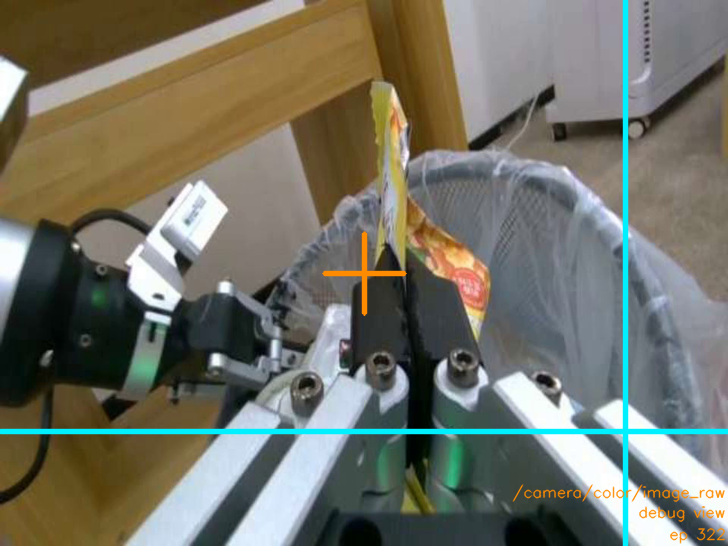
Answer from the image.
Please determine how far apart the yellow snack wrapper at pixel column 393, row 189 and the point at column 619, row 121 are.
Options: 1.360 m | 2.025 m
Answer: 1.360 m
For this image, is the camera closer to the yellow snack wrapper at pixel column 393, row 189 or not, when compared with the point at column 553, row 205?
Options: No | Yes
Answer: Yes
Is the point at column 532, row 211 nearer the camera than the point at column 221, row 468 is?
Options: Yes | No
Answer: No
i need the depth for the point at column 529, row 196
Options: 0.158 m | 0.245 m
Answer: 0.245 m
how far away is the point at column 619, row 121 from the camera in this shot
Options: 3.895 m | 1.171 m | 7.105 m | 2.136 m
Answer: 1.171 m
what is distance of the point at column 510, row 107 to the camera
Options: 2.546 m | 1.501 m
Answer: 1.501 m
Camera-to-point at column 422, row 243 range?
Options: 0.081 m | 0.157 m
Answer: 0.157 m
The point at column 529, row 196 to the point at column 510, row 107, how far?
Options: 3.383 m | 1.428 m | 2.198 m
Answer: 1.428 m
